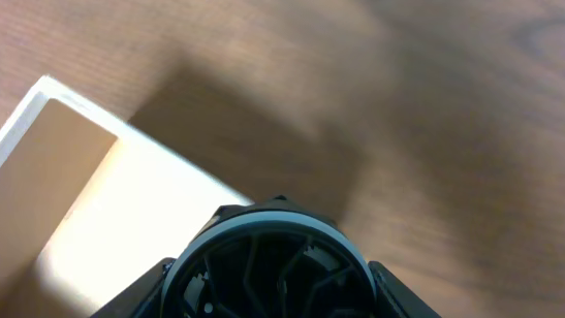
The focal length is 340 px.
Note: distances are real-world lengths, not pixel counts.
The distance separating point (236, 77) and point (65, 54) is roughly 5.2 inches.
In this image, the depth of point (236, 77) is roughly 10.2 inches.
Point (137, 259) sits 9.3 inches from the camera.
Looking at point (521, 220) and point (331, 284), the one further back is point (521, 220).
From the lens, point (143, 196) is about 9.5 inches away.
